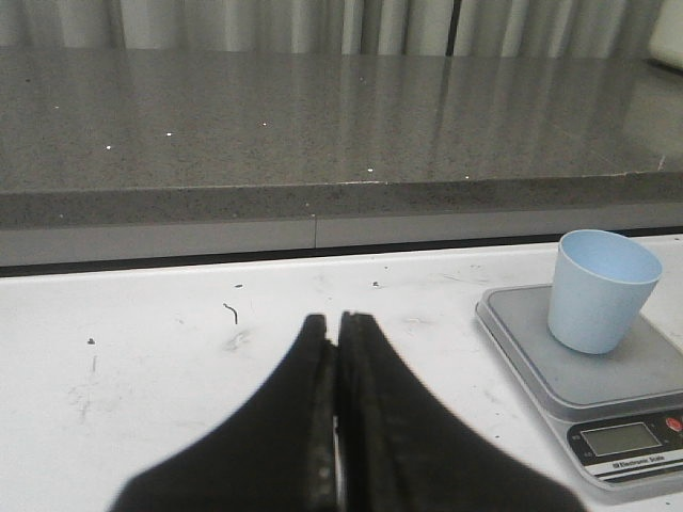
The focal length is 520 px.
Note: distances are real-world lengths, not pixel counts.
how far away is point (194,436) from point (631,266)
36.2 cm.
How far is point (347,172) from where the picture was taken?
58.7 cm.
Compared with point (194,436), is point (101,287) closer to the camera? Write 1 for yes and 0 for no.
0
